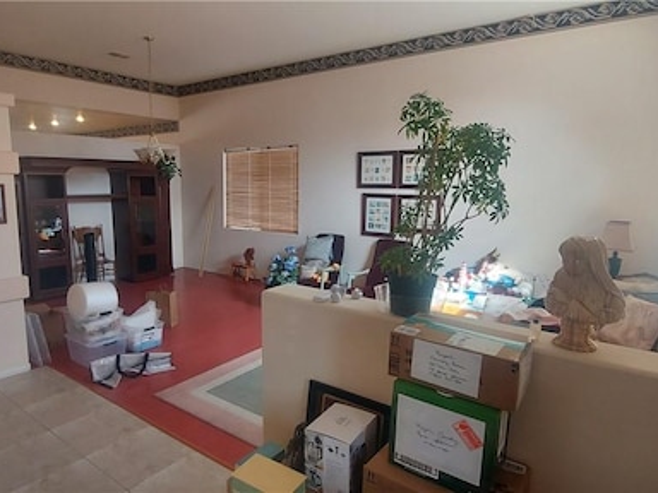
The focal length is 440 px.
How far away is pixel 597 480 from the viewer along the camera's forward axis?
4.85 ft

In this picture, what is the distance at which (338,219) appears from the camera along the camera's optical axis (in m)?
5.98

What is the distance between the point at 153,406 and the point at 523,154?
4.11m

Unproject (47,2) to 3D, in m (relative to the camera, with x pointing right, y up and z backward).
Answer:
(-2.63, 2.27, -3.96)

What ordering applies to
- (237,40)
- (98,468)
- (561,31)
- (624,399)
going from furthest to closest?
(237,40) → (561,31) → (98,468) → (624,399)

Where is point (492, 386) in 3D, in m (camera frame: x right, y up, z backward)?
(0.50, -0.43, -1.37)

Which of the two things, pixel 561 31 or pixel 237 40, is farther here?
pixel 237 40

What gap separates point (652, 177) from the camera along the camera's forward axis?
402 centimetres

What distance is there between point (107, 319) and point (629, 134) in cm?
490

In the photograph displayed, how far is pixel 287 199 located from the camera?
6.51 meters

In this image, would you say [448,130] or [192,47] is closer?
[448,130]

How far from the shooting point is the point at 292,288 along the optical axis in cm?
233

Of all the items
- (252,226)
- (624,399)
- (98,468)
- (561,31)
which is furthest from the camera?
(252,226)

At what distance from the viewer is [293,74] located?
6158 millimetres

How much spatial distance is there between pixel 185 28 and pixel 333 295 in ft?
13.3

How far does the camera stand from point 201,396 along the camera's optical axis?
3176 mm

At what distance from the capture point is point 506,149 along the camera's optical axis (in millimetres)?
1630

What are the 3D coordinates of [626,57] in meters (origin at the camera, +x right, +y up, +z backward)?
(2.62, 1.68, -4.03)

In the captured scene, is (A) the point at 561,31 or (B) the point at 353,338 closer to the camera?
(B) the point at 353,338

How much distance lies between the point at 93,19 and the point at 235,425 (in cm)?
426

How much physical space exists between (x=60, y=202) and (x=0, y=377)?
3244 mm

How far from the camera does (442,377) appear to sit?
57.4 inches

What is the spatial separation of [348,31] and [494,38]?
5.05 ft
